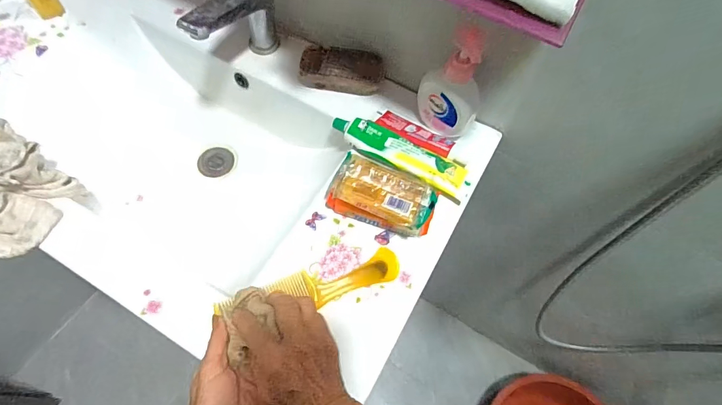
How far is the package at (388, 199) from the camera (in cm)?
47.2
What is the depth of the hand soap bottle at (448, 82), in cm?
49.6
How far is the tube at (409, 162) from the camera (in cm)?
52.9
